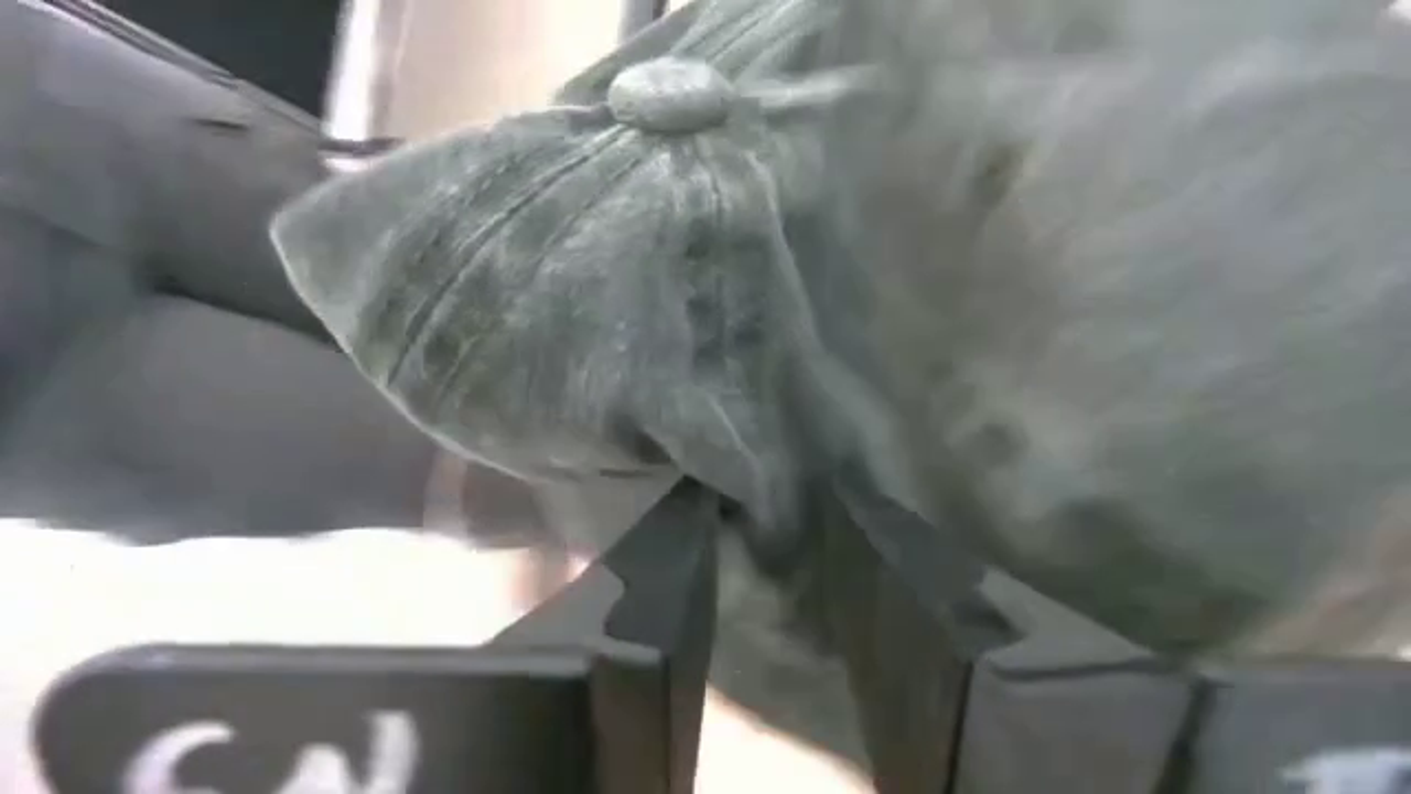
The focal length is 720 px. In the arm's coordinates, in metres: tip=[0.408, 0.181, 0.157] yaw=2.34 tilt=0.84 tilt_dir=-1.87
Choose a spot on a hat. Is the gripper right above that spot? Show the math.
Hat: at (766, 512)
Going straight down, the gripper lands at: (770, 515)
Gap right in the picture ≈ 0.003 m
Gap up in the picture ≈ -0.001 m
Picture right, in the arm's axes = (cos(yaw), sin(yaw)) = (cos(2.34), sin(2.34)) = (-0.696, 0.718)
Picture up, in the arm's axes = (-sin(yaw), cos(yaw)) = (-0.718, -0.696)
Move = gap right × picture right + gap up × picture up = 0.003 × (-0.696, 0.718) + (-0.001) × (-0.718, -0.696) = (-0.001, 0.003) m
New position = tip + move = (0.408, 0.181) + (-0.001, 0.003) = (0.407, 0.184) m
Length of the move = √((-0.001)² + 0.003²) = 0.003 m
Lined up (within 0.02 m)? 0.003 < 0.02, so yes
